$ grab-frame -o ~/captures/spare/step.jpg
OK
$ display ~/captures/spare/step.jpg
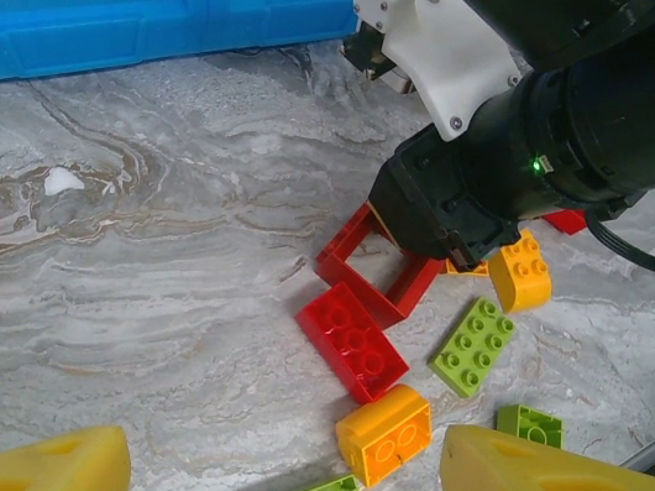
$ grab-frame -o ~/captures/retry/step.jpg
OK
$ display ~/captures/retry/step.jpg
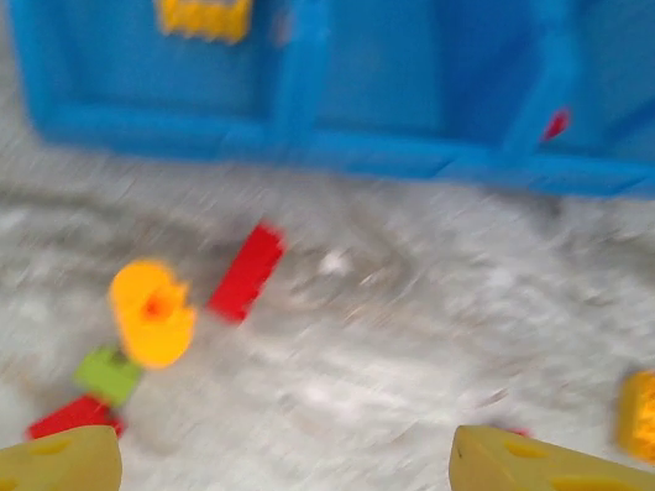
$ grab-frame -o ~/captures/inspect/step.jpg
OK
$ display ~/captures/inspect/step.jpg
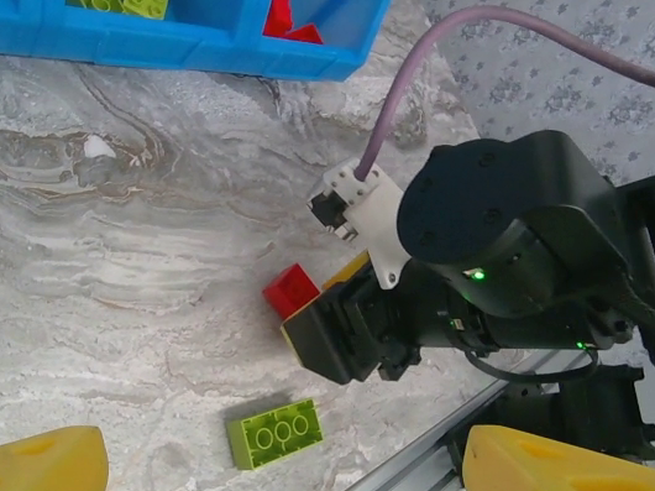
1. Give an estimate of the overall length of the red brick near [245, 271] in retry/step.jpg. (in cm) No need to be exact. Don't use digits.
six centimetres
